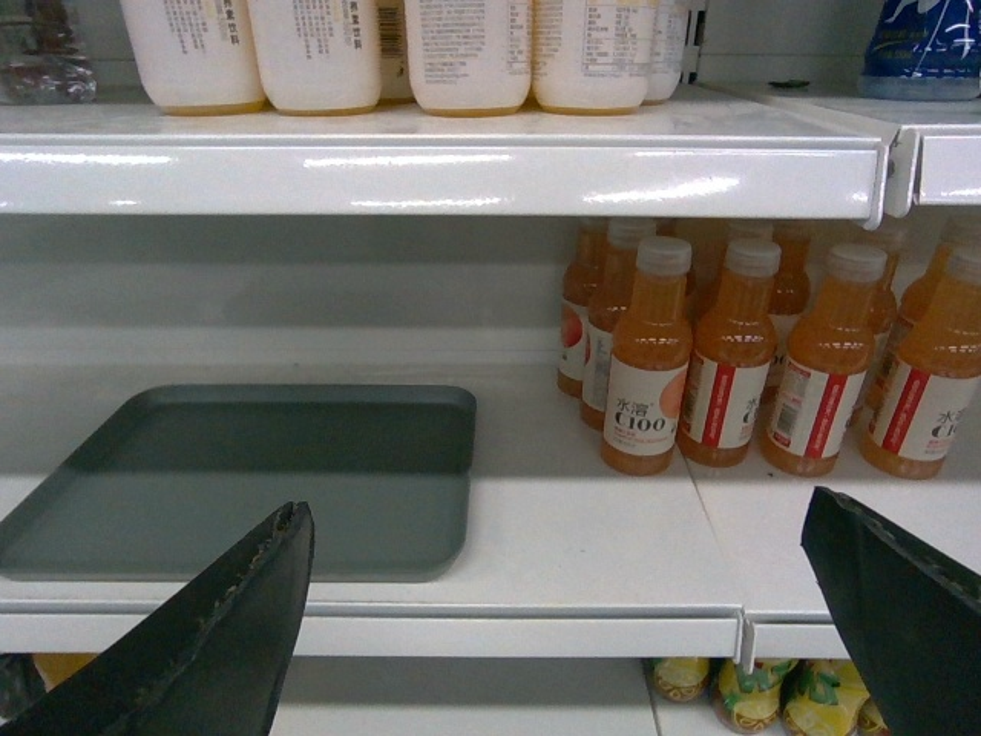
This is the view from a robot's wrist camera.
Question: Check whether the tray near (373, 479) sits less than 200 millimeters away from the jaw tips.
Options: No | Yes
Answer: No

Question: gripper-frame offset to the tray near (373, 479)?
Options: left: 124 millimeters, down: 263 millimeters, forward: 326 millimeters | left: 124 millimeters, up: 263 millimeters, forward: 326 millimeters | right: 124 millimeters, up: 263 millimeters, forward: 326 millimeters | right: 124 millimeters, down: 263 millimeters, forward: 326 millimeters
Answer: left: 124 millimeters, down: 263 millimeters, forward: 326 millimeters

